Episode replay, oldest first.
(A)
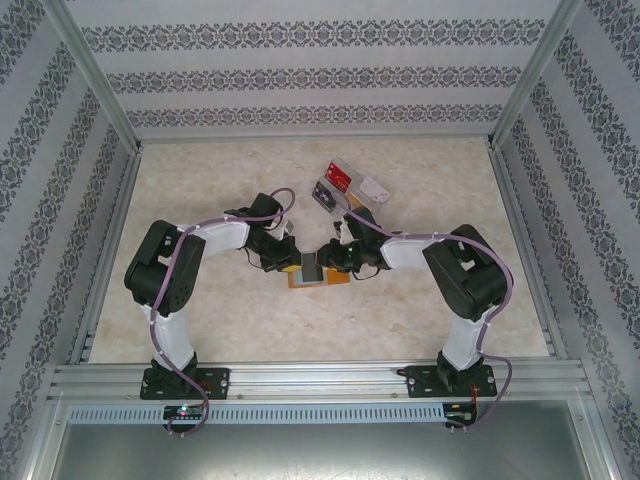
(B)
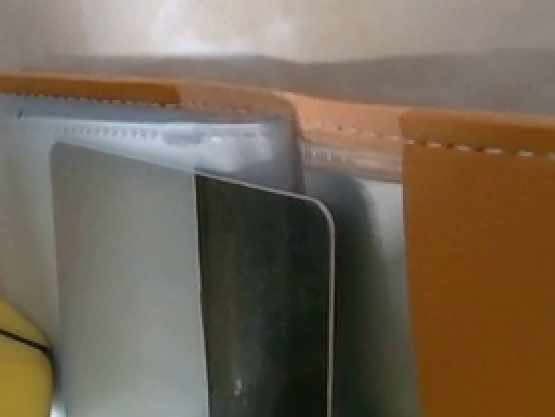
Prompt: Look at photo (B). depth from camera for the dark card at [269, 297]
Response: 9.2 cm.

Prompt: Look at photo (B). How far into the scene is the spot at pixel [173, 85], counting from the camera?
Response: Maybe 10.7 cm.

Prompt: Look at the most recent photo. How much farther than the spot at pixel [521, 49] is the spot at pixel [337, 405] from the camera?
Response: Roughly 2.1 cm.

